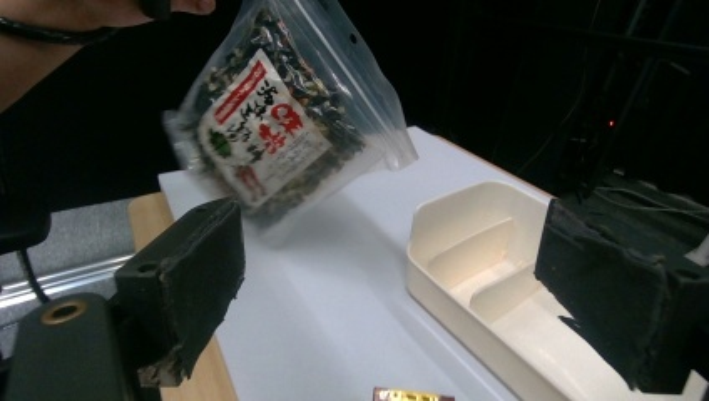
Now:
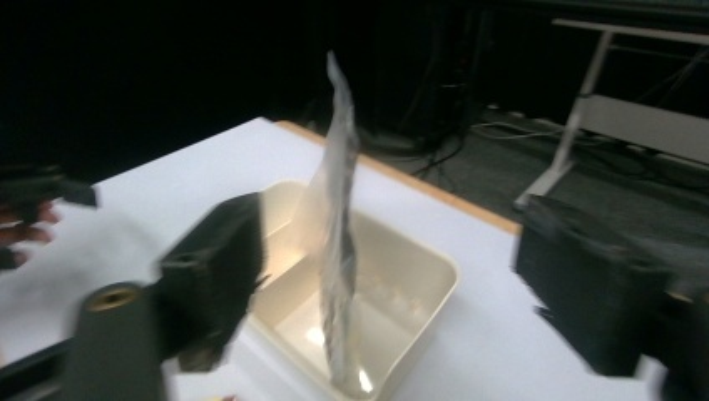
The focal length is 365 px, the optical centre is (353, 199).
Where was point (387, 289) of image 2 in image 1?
hidden
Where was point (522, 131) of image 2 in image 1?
[654, 203]
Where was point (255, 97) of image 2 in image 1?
hidden
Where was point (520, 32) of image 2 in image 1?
[673, 96]
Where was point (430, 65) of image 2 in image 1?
[568, 114]
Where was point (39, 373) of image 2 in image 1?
on the gripper
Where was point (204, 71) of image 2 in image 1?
hidden
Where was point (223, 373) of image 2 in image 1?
[426, 366]
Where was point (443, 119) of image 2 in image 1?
[565, 173]
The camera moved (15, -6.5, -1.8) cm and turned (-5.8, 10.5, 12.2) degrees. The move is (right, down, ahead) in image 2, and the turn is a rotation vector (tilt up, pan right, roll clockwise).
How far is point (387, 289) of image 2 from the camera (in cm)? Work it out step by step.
In image 1: hidden, so can't triangulate
Estimated depth ≈ 39.7 cm
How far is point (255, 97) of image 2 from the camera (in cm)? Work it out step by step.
In image 1: hidden, so can't triangulate
Estimated depth ≈ 149.8 cm
